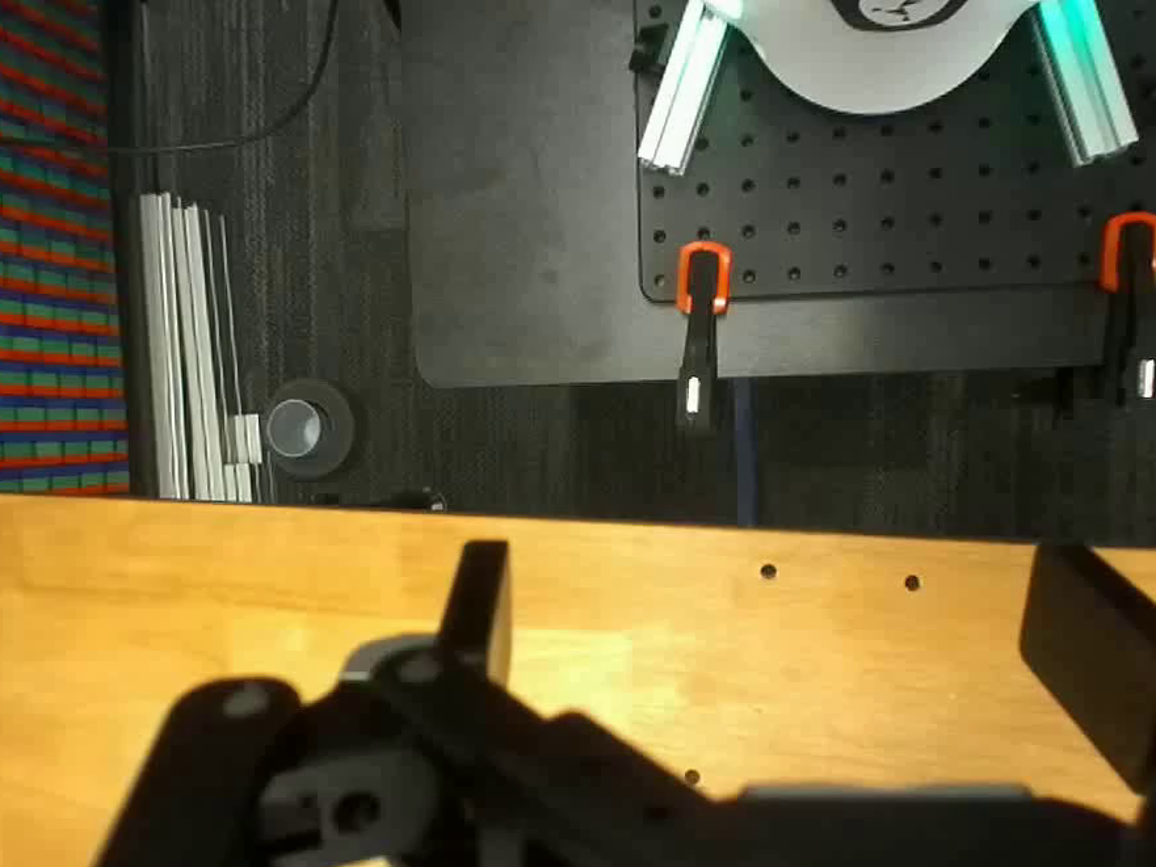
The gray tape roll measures 138 mm across.
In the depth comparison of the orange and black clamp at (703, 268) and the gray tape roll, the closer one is the orange and black clamp.
